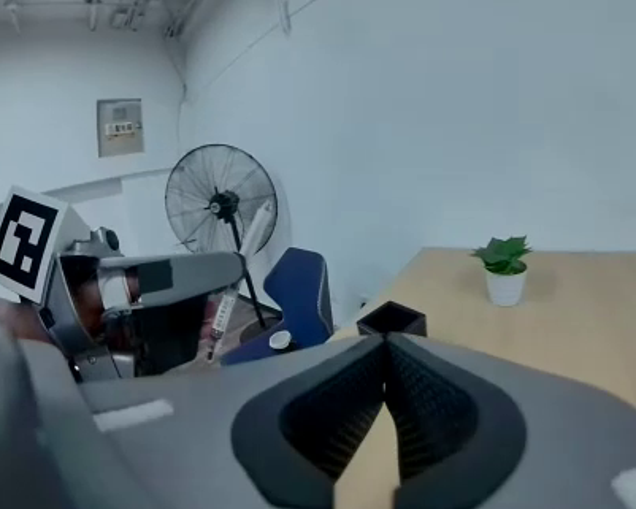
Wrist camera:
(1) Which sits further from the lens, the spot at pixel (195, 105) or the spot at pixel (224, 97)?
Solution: the spot at pixel (195, 105)
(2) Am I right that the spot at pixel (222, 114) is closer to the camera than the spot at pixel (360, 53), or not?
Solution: no
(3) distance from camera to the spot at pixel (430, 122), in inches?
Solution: 31.8 inches
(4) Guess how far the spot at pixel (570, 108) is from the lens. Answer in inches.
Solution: 16.7 inches
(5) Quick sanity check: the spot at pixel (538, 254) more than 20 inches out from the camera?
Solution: yes
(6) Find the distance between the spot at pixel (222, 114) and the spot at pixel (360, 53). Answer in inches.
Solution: 56.1 inches
